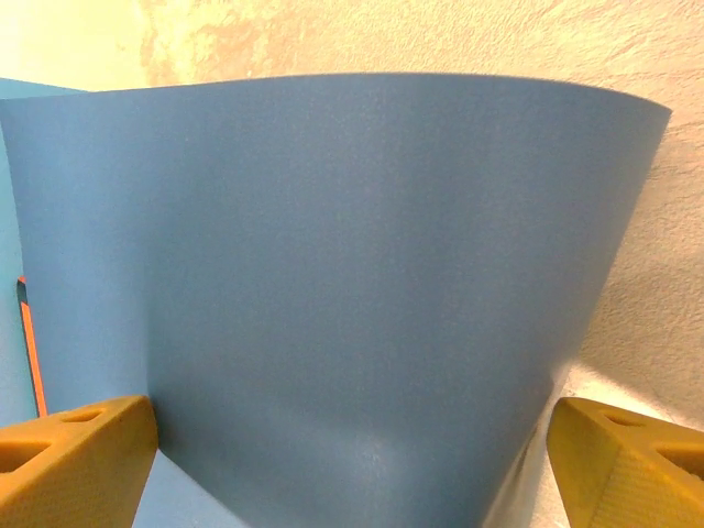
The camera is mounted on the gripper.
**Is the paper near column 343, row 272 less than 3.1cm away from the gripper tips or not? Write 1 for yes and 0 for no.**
0

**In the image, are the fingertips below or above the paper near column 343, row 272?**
below

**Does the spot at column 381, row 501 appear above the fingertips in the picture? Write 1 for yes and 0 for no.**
0

